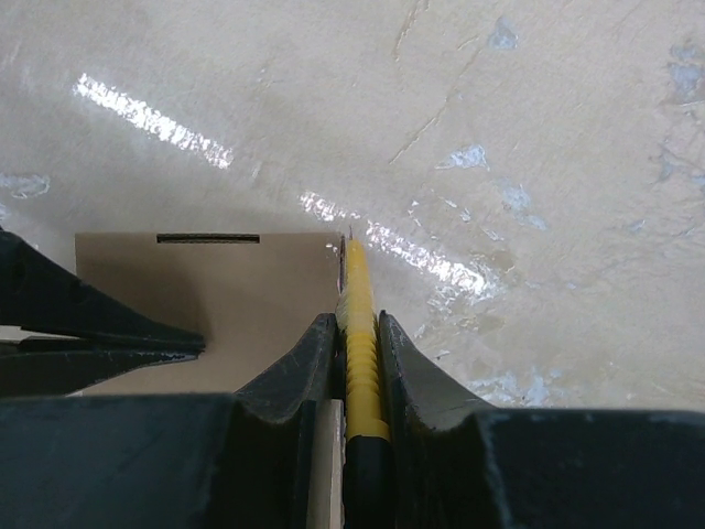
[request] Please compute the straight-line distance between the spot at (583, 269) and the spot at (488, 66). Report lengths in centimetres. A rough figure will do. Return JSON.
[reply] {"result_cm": 13}
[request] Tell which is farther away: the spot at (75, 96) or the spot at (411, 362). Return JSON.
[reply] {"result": "spot at (75, 96)"}
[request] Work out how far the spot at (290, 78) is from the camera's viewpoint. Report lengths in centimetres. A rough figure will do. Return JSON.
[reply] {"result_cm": 24}
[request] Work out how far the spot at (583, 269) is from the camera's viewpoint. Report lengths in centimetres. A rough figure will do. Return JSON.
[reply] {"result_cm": 26}
